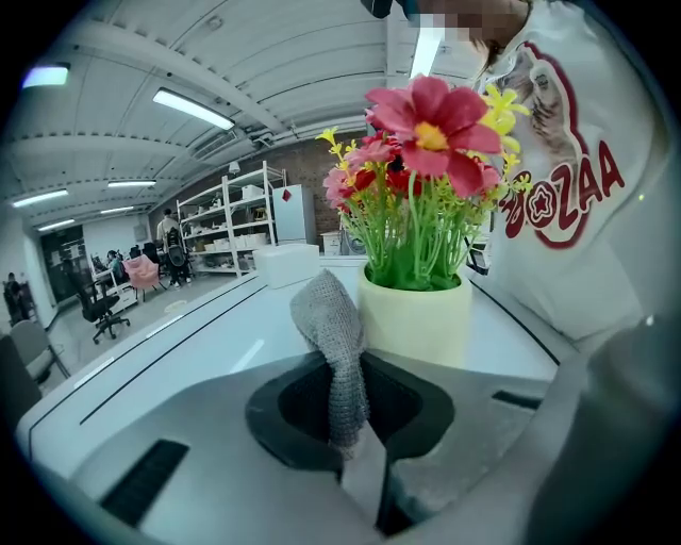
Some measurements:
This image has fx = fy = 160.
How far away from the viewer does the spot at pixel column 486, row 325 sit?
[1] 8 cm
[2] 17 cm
2
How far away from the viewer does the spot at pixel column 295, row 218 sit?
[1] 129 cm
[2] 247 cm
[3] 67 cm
2
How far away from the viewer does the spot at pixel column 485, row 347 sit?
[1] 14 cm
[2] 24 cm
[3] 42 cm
1
